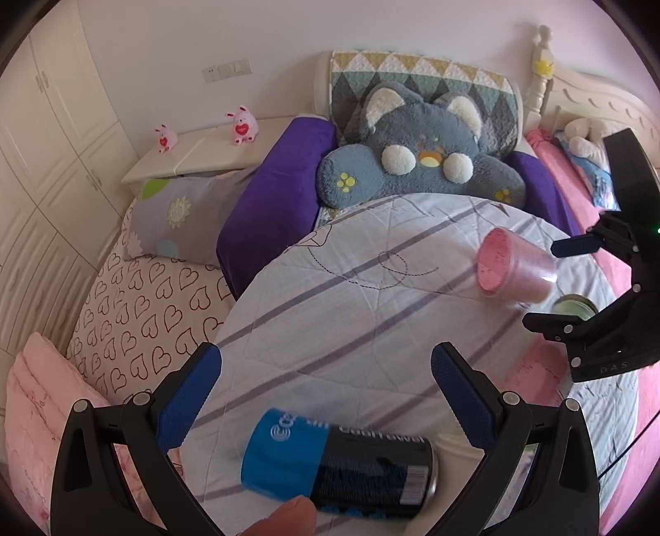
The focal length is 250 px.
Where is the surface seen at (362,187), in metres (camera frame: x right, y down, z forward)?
(0.109, -0.238, 0.688)

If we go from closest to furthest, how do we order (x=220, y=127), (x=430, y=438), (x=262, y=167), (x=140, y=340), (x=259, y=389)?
1. (x=430, y=438)
2. (x=259, y=389)
3. (x=262, y=167)
4. (x=140, y=340)
5. (x=220, y=127)

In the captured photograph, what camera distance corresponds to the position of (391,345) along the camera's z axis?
0.660ft

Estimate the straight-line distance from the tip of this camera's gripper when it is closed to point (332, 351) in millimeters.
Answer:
79

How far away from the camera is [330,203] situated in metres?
0.72

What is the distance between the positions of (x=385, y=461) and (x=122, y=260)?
1258 mm

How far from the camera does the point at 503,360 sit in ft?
0.58

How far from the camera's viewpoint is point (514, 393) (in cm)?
6.3

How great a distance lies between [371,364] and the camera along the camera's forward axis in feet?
0.64

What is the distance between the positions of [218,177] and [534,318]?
965 mm

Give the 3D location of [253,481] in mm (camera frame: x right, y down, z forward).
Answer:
(-41, 122, 105)

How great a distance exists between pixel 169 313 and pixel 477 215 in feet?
2.88

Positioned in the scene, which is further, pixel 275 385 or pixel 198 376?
pixel 275 385

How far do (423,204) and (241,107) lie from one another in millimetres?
919

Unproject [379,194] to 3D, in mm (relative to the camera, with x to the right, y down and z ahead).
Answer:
(162, -226, 716)

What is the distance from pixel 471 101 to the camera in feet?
1.81

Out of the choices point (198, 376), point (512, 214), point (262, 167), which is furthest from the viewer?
point (262, 167)

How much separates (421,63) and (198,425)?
3.401ft

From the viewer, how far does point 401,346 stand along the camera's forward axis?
20.0 centimetres

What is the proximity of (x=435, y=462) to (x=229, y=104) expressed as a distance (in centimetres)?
138.1

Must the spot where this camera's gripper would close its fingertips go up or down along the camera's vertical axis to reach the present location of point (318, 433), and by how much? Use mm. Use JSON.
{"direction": "down", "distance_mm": 60}

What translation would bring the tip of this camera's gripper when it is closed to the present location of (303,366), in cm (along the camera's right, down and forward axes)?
(-1.7, 4.3, 6.8)

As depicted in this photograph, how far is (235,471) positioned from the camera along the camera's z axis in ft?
0.49

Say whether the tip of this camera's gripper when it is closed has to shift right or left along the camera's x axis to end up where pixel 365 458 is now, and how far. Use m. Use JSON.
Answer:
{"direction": "right", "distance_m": 0.023}

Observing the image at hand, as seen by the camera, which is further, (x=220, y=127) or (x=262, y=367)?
(x=220, y=127)

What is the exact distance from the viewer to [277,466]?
10.8cm

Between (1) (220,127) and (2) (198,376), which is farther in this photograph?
(1) (220,127)
